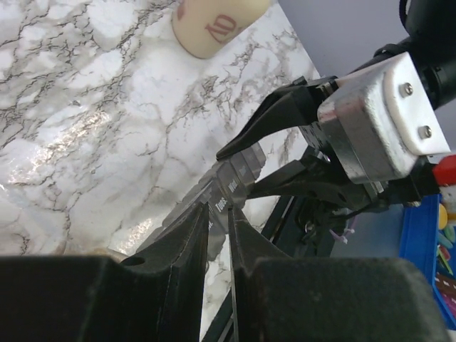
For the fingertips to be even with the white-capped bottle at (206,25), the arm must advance 27.5 centimeters.
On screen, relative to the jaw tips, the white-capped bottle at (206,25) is higher.
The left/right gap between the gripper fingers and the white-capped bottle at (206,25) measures 2.1 centimeters left.
